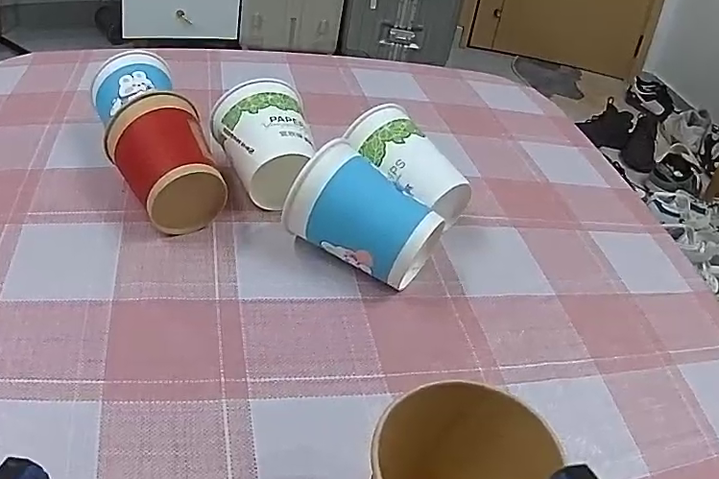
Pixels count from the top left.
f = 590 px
how far away is the red paper cup at (154, 140) from the camera in this shot
Measure in centimetres. Roughly is fine. Just the number. 37
Can you estimate how wide the red paper cup at (154, 140) actually is in centimetres? Roughly is fine. Just the number. 6
